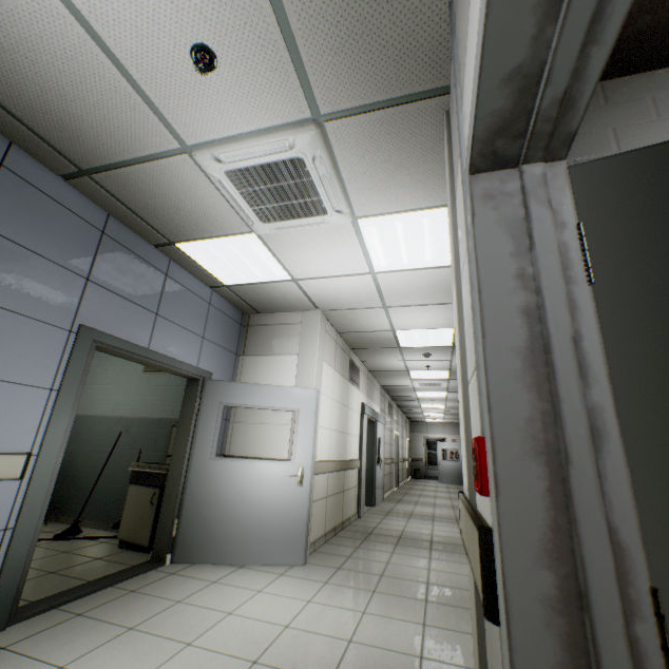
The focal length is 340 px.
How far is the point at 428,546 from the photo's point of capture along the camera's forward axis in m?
5.18

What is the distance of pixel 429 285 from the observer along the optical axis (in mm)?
4169

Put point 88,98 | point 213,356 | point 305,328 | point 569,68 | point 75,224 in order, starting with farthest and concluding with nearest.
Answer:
point 305,328
point 213,356
point 75,224
point 88,98
point 569,68

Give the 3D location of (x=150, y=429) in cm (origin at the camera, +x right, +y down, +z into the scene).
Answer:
(-287, 149, 524)

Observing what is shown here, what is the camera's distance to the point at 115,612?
8.62 ft

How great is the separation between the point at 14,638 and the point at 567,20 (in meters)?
3.95

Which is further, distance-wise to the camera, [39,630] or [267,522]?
[267,522]

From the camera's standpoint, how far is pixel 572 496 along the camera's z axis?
66 centimetres

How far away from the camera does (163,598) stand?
2.91 metres

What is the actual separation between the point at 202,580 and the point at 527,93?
4.30 m

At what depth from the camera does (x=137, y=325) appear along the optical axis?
3.47 meters

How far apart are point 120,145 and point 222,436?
365cm

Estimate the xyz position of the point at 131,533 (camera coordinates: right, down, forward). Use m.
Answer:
(-2.47, 2.41, 4.08)

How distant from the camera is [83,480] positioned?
17.3ft

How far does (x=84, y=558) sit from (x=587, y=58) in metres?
5.40

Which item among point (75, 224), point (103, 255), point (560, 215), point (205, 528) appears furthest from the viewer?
point (205, 528)

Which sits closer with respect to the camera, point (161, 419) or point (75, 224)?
point (75, 224)

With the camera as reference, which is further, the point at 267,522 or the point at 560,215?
the point at 267,522

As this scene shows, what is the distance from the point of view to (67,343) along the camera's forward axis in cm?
279

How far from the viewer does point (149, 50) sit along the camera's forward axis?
183 centimetres

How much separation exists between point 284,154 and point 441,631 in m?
3.81

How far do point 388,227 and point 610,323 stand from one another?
2.56 m

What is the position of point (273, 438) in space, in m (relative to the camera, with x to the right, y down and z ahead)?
(-0.85, 1.44, 4.68)
